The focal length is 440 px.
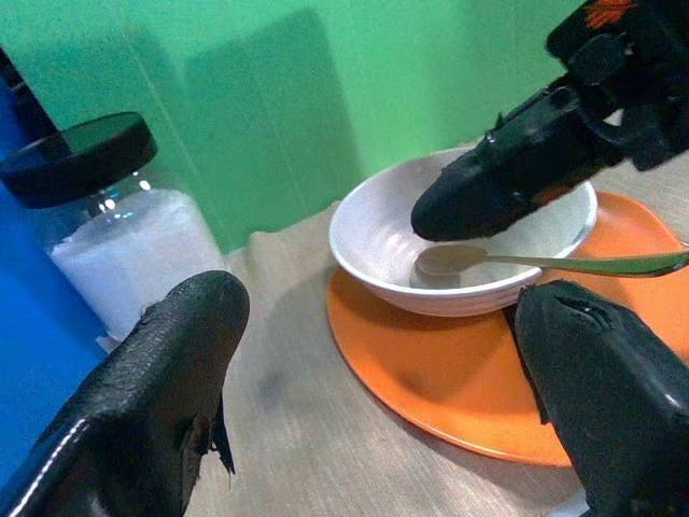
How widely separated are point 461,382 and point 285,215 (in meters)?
0.248

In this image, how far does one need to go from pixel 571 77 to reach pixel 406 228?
16.7 centimetres

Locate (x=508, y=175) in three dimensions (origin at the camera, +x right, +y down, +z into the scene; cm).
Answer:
(7.0, -3.7, 19.3)

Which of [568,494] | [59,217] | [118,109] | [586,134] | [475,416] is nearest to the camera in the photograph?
[586,134]

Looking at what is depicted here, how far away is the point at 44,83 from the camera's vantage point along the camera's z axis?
0.308 m

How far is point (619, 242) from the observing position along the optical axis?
11.63 inches

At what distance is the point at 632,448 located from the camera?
6.4cm

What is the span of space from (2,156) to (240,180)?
17.3cm

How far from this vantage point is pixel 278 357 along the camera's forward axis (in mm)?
299

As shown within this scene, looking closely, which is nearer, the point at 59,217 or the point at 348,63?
the point at 59,217

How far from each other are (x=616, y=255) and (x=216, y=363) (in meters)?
0.288

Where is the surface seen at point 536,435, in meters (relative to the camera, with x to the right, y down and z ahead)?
(0.090, 0.085, 0.209)

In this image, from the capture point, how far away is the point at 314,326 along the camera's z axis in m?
0.311

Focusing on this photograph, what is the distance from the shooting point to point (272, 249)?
40.6cm

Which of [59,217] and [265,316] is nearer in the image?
[59,217]

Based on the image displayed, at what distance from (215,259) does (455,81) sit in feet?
0.973

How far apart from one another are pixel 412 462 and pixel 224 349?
168 millimetres

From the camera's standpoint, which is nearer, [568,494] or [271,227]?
[568,494]

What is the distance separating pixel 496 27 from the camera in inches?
17.27

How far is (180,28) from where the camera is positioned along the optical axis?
1.070 feet

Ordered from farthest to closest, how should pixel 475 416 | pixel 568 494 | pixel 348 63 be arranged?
pixel 348 63
pixel 475 416
pixel 568 494

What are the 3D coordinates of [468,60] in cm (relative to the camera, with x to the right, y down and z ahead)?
(12.1, -19.9, 44.2)

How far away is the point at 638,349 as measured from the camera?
2.63 inches
